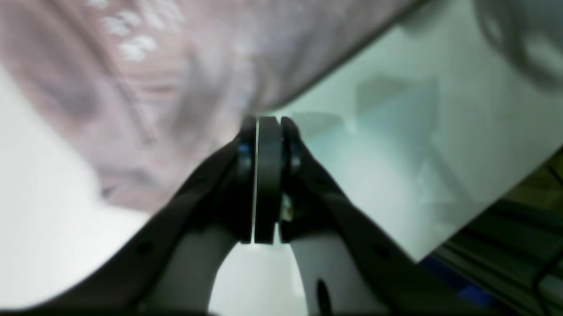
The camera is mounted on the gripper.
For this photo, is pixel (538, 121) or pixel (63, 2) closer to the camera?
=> pixel (63, 2)
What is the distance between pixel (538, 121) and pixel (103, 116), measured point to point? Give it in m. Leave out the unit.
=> 0.252
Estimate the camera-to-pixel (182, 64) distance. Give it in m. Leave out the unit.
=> 0.142
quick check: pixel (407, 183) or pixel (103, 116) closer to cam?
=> pixel (103, 116)
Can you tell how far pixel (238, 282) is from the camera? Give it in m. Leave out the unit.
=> 0.163
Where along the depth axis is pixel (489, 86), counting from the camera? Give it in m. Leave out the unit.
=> 0.176
